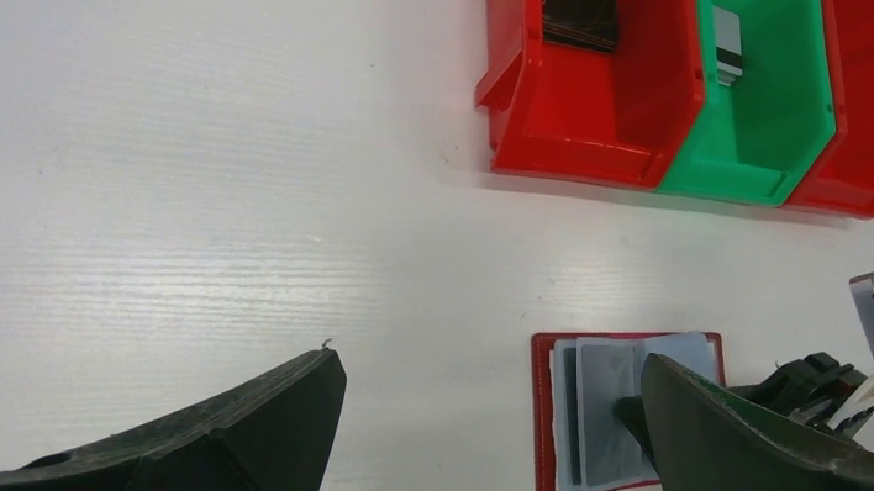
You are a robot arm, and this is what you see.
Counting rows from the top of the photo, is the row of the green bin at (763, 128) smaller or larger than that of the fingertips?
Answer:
smaller
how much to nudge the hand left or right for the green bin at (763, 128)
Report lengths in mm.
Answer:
right 201 millimetres
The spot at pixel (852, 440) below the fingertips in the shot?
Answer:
yes
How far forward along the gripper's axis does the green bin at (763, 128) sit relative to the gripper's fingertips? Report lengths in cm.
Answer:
28.7 centimetres
